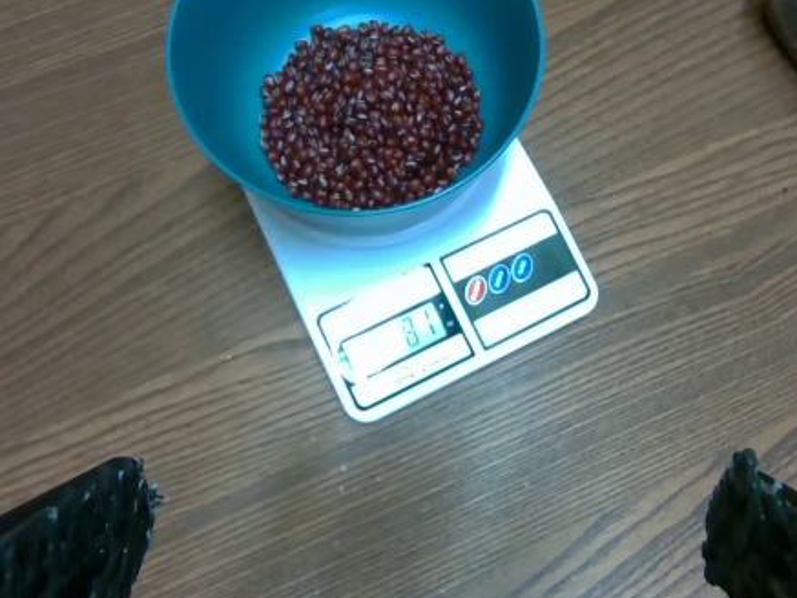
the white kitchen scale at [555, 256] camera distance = 32.8 cm.
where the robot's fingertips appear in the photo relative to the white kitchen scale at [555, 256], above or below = Below.
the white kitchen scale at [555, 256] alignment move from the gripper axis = Right: 6.4 cm, down: 5.8 cm.
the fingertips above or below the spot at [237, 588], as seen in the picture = Above.
